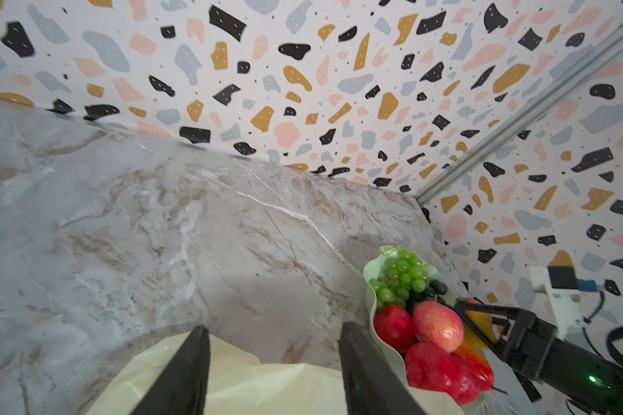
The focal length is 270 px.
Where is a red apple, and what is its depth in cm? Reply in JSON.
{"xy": [392, 322], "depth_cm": 38.5}
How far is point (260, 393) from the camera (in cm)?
21.0
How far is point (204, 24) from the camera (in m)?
0.360
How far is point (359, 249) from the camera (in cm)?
52.5
